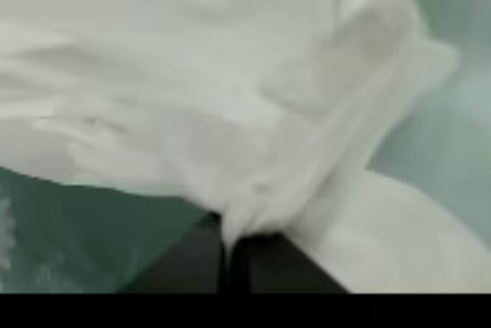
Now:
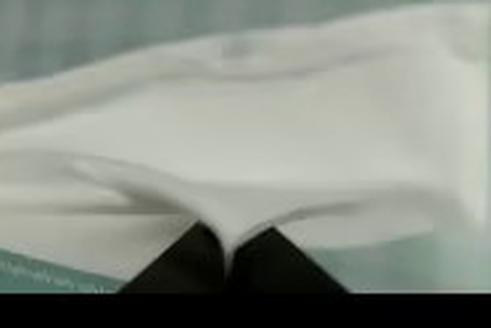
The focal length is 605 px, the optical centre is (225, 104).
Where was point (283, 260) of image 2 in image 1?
on the gripper
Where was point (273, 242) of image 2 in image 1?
on the gripper
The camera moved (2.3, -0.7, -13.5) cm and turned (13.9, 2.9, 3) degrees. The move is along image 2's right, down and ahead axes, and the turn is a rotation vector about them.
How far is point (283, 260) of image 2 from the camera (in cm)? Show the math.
Match in image 1: it moves with the camera, so can't triangulate
Estimated depth ≈ 15.1 cm
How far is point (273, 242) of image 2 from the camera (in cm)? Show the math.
Match in image 1: it moves with the camera, so can't triangulate
Estimated depth ≈ 16.5 cm
